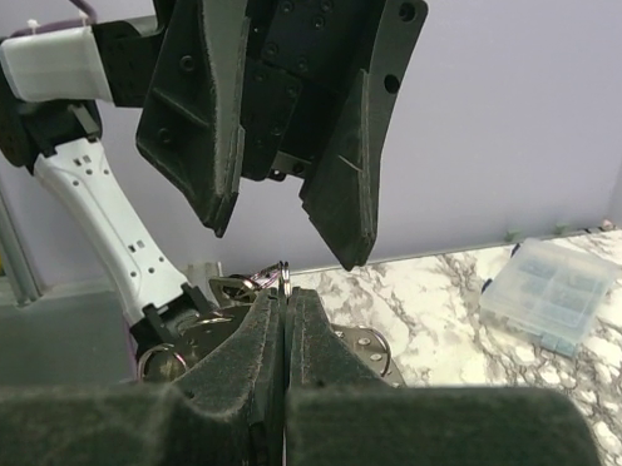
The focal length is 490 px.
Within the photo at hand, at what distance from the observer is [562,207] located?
0.92 m

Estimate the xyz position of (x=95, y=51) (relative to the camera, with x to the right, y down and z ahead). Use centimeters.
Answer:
(-15.1, -12.7, 34.4)

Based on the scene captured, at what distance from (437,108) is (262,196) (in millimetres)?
310

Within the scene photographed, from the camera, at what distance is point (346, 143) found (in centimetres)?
18.9

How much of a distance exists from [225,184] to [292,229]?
686 millimetres

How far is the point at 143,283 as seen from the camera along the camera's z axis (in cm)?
49.8

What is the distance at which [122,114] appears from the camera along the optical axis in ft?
2.27

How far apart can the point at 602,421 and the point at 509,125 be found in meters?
0.48

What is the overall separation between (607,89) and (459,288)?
1.409ft

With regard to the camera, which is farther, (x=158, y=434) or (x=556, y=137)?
(x=556, y=137)

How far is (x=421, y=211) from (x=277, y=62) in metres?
0.69

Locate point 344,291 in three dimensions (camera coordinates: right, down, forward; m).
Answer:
(0.051, 0.090, 0.760)

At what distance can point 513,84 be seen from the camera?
0.78m

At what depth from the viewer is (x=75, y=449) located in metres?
0.03

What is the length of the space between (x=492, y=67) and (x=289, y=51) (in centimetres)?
64.9

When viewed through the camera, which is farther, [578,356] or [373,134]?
[578,356]

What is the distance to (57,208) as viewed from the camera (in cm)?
73.6

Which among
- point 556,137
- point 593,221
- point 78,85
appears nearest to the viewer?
point 78,85

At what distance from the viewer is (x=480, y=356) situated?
0.63 metres

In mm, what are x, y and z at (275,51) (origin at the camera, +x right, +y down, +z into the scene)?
(-15, -76, 207)

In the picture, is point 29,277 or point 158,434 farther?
point 29,277

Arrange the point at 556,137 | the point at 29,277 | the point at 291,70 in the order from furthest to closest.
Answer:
the point at 556,137, the point at 29,277, the point at 291,70

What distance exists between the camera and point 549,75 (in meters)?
0.79
